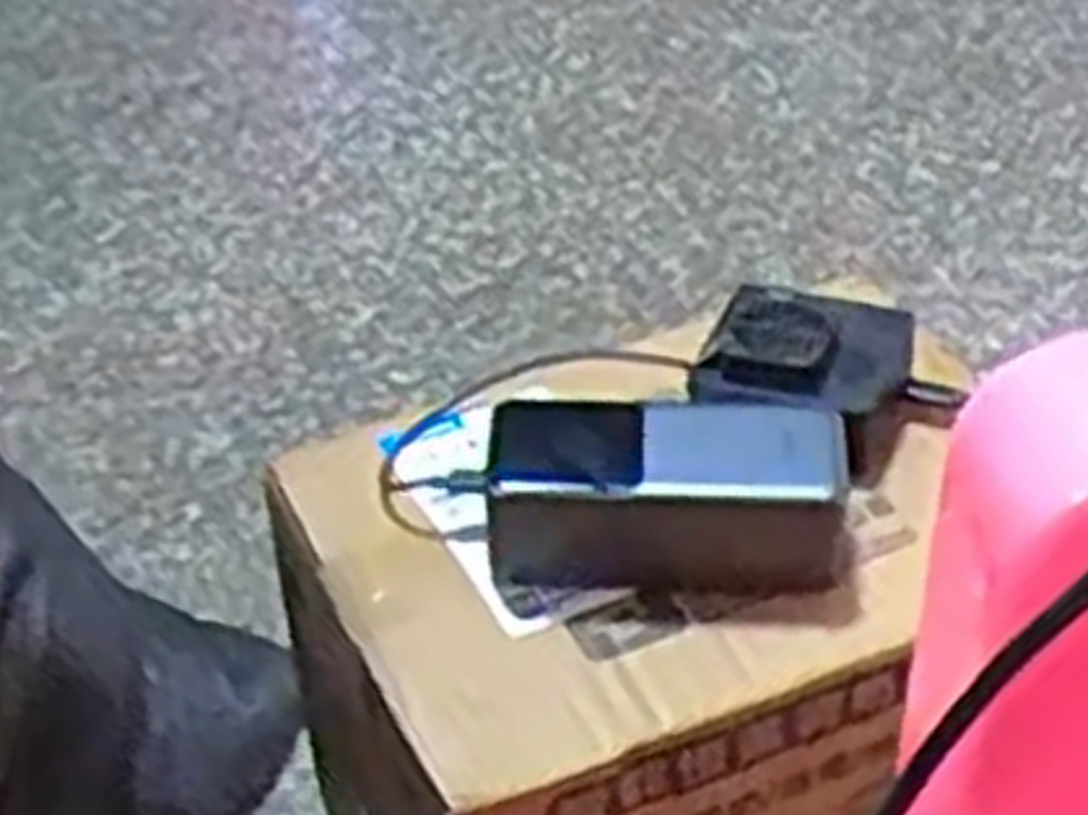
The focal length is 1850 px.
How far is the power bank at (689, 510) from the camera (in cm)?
69.2
